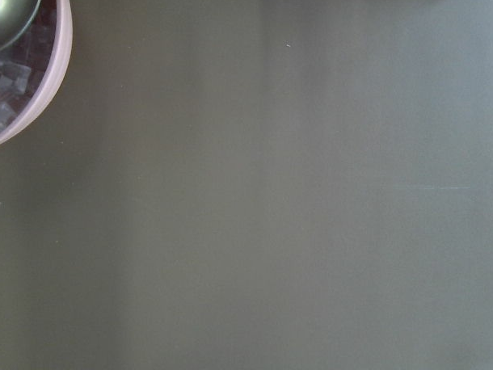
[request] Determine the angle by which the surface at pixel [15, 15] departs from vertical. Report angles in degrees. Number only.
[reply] 43
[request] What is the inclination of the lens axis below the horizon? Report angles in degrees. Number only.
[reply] 80
